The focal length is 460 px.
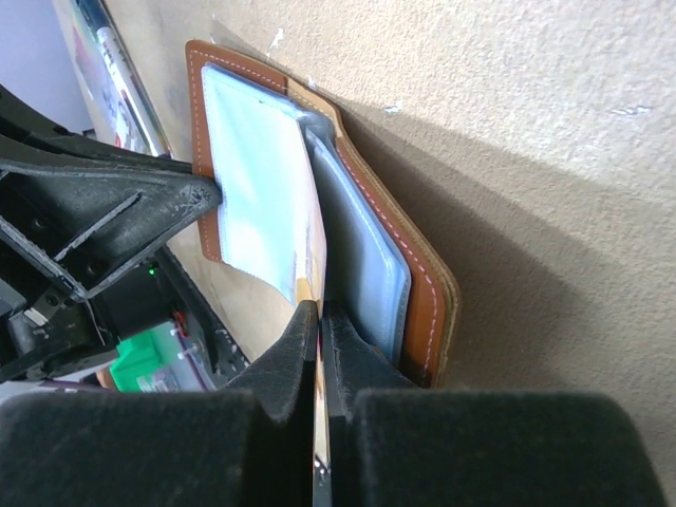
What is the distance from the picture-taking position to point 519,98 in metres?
0.086

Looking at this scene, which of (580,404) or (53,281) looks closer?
(580,404)

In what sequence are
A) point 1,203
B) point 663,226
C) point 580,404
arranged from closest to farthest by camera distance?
point 580,404 < point 663,226 < point 1,203

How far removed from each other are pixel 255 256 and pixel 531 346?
13.2cm

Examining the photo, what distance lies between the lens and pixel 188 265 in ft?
1.297

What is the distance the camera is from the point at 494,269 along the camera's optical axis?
0.107m

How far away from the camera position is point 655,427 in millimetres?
88

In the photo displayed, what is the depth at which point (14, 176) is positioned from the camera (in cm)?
19.1

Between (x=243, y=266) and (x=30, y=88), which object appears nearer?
(x=243, y=266)

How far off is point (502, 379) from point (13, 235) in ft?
0.653

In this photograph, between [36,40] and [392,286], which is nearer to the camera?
[392,286]

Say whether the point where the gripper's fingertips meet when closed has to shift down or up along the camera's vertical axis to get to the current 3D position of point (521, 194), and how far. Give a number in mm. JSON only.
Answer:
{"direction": "up", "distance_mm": 29}

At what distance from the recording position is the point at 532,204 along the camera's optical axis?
9.2 centimetres

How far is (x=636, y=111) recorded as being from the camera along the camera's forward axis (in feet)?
0.233

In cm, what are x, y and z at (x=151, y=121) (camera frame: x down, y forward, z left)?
(-8.5, 29.6, 12.1)

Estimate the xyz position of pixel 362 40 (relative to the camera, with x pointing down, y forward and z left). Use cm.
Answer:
(-5.3, 11.4, -0.6)

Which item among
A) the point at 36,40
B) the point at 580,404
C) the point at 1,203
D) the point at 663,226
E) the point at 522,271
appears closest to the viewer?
the point at 580,404

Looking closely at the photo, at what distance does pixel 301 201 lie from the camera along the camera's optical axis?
149 mm

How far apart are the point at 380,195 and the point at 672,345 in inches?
2.56

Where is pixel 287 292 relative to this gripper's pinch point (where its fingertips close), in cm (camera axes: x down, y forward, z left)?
(-0.1, 5.1, 1.6)

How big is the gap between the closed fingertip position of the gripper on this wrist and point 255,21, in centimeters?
9.7

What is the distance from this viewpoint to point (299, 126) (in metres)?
0.131

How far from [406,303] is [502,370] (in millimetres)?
35

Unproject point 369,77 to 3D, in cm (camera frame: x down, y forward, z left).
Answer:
(-4.5, 11.7, -0.8)

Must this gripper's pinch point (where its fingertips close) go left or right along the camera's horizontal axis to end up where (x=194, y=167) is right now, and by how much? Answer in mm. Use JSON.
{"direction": "left", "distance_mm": 58}

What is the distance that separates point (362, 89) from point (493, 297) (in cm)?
6.3

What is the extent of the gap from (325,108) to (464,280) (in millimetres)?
62
